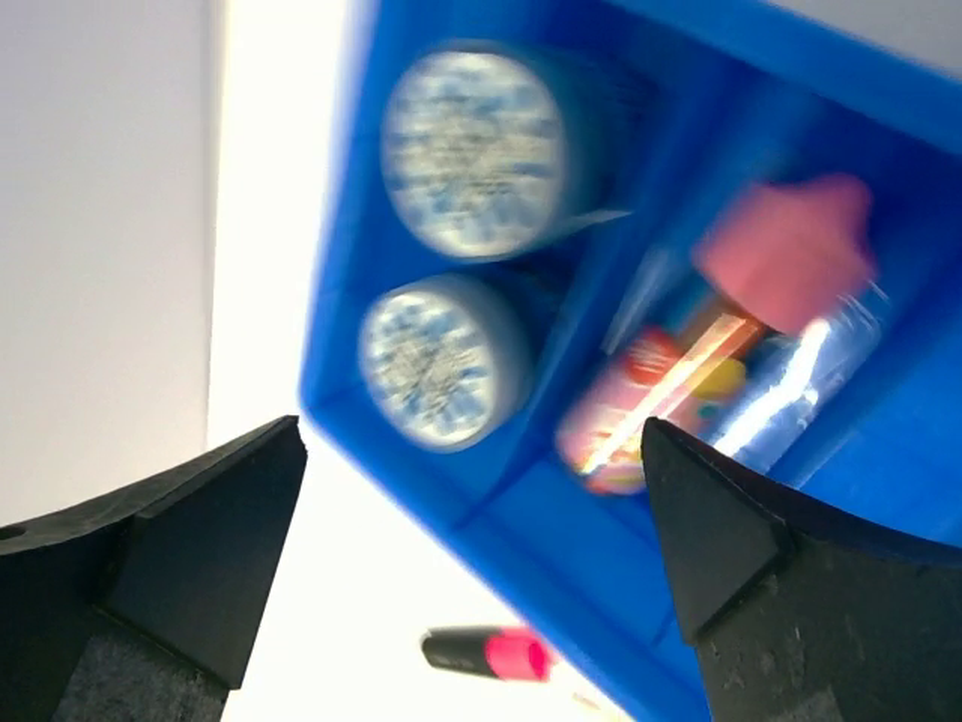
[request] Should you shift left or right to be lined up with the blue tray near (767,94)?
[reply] Right
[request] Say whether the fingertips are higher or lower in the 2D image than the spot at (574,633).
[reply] Higher
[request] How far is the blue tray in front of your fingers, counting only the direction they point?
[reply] 10.3 cm
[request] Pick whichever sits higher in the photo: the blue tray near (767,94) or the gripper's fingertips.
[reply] The blue tray near (767,94)
